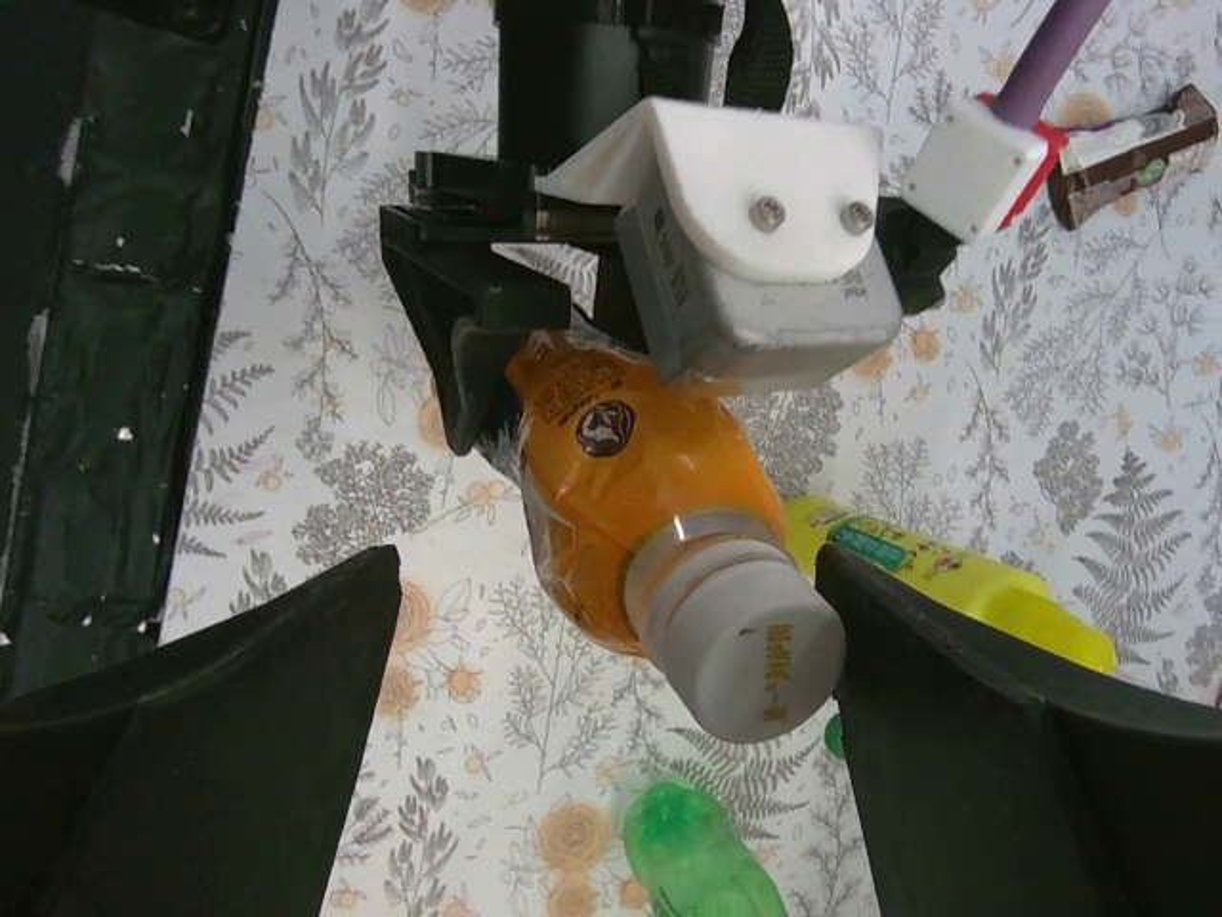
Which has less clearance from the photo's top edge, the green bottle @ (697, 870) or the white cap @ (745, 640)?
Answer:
The white cap.
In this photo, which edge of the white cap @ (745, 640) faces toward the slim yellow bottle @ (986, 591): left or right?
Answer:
Right.
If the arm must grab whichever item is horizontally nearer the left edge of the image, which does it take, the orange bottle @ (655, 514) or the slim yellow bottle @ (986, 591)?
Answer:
The orange bottle.
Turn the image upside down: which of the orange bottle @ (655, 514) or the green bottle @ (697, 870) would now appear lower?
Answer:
The orange bottle.
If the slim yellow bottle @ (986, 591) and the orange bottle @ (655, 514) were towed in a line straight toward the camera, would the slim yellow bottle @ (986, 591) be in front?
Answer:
No.
